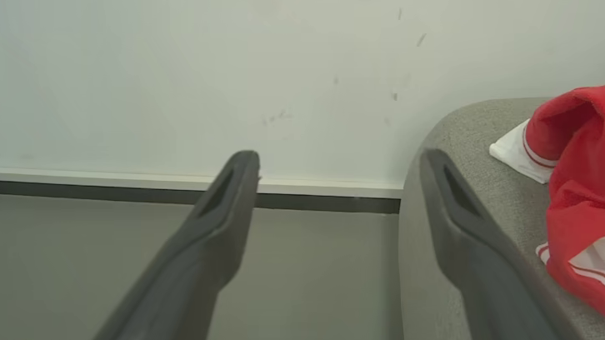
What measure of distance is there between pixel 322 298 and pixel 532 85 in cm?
45.5

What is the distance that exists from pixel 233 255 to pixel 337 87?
1.769 feet

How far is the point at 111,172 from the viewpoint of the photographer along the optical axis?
0.81 metres

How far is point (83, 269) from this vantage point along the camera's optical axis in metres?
0.74

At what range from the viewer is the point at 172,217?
2.660 ft

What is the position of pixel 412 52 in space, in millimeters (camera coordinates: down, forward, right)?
(-167, 549, 156)

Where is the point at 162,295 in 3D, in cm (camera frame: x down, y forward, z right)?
(2.1, 7.3, -2.4)

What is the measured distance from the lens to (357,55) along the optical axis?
1.866 ft

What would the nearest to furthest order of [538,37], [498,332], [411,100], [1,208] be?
1. [498,332]
2. [538,37]
3. [411,100]
4. [1,208]

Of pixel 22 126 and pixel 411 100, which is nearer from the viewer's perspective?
pixel 411 100

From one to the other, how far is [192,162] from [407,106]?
1.299 ft

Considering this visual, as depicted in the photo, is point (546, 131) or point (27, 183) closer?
point (546, 131)

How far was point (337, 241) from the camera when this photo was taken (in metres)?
0.73

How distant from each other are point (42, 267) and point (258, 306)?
15.47 inches

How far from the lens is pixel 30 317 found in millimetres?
678

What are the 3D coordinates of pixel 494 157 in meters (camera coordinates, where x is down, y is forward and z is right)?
(-0.012, 0.356, 0.180)

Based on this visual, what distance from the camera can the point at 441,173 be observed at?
0.09 m

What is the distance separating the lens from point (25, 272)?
0.74 meters

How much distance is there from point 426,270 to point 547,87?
1.191 feet

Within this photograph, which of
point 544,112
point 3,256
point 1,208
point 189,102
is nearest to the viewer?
point 544,112

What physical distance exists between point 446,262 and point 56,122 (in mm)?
818

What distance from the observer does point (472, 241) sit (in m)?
0.07

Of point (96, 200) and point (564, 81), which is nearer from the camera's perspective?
point (564, 81)
